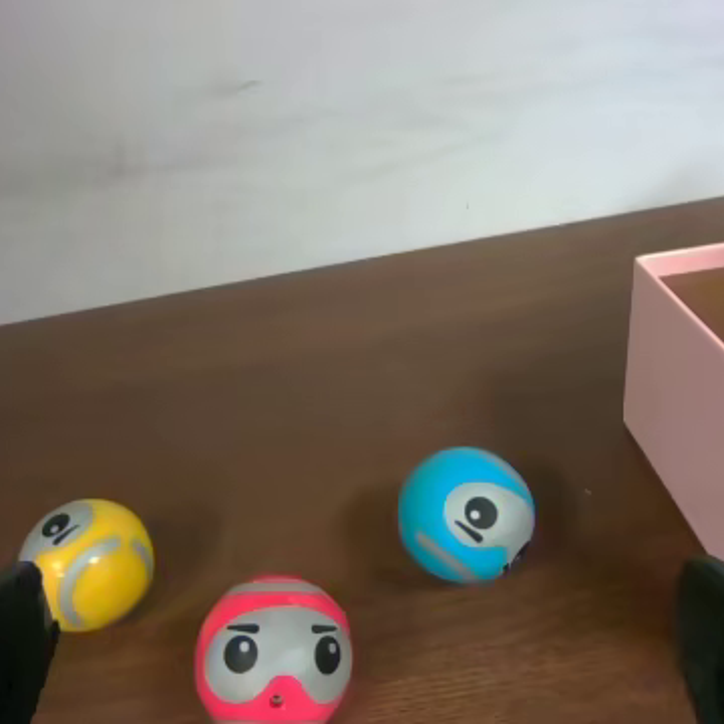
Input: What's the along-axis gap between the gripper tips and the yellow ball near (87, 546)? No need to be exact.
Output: 14 cm more.
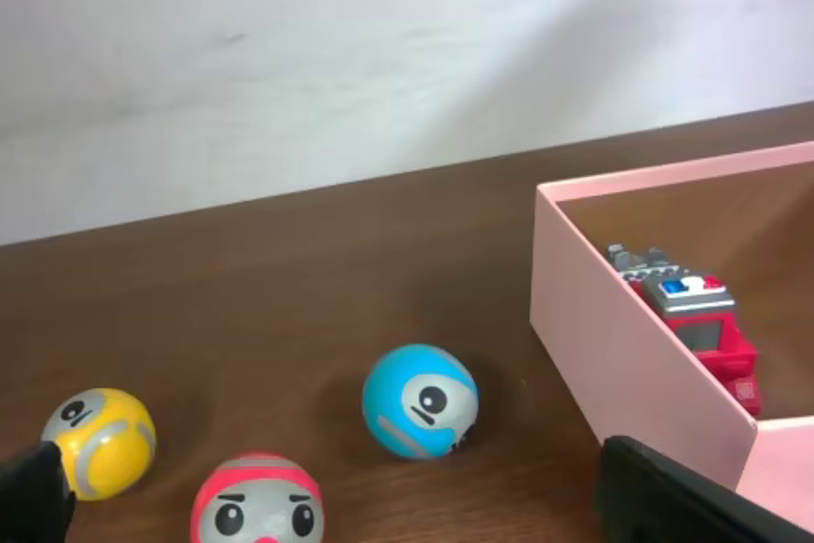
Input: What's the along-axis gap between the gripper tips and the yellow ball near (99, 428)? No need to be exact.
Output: 14 cm more.
